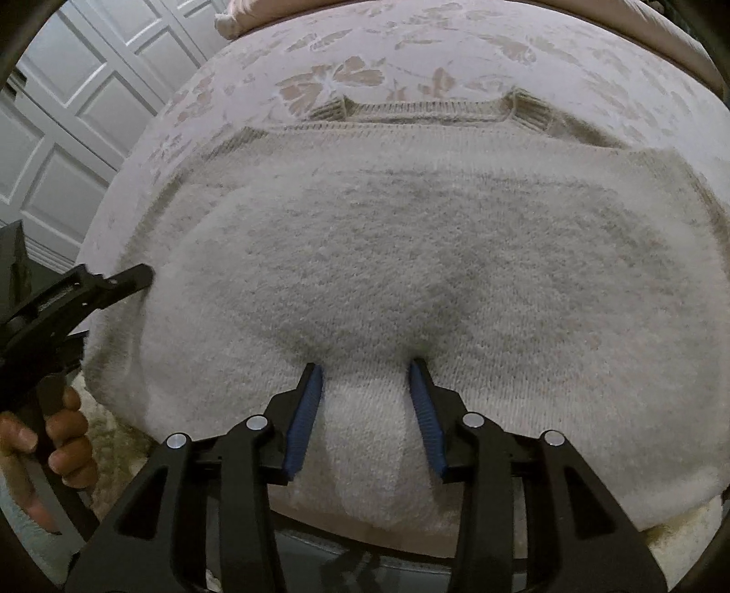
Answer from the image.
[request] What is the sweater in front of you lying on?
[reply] The sweater is lying on a pale fabric surface with a floral pattern.
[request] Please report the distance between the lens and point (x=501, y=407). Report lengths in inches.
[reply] Maybe 4.0 inches.
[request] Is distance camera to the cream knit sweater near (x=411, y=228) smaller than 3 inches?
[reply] no
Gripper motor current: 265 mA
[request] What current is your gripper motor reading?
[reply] 265 mA
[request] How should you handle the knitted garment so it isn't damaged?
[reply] Grip gently, avoid snagging or stretching
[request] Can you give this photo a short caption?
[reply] Gripper reaching for a knit sweater
